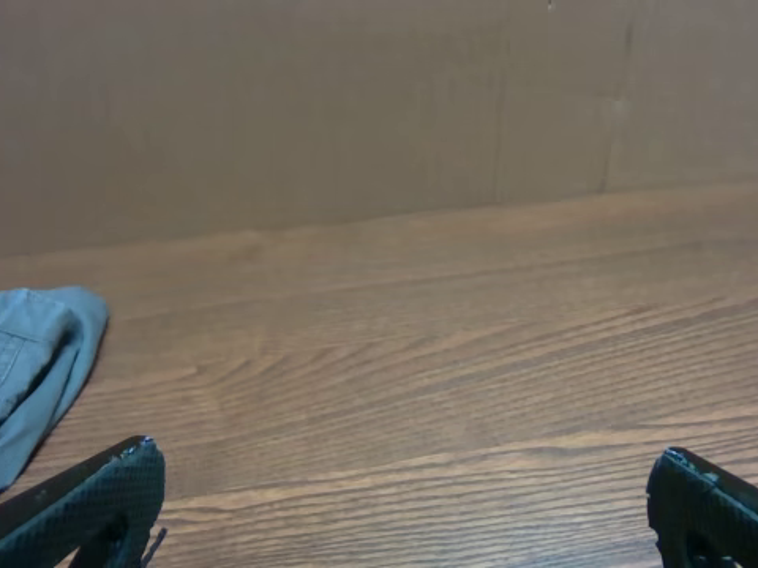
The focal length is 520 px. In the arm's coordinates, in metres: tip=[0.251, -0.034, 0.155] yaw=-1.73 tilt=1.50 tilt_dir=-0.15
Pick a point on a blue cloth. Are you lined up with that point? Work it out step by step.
Blue cloth: at (18, 346)
Going straight down, the gripper lands: below the image
Gap right in the image ≈ -0.267 m
Gap up in the image ≈ 0.206 m
Image right, in the arm's axes = (cos(yaw), sin(yaw)) = (cos(-1.73), sin(-1.73)) = (-0.159, -0.987)
Image up, in the arm's axes = (-sin(yaw), cos(yaw)) = (0.987, -0.159)
Move = gap right * image right + gap up * image up = -0.267 * (-0.159, -0.987) + 0.206 * (0.987, -0.159) = (0.246, 0.231) m
New position = tip + move = (0.251, -0.034) + (0.246, 0.231) = (0.497, 0.197) m
Length of the move = sqrt(0.246^2 + 0.231^2) = 0.337 m
Lined up (within 0.02 m)? 0.337 >= 0.02, so no
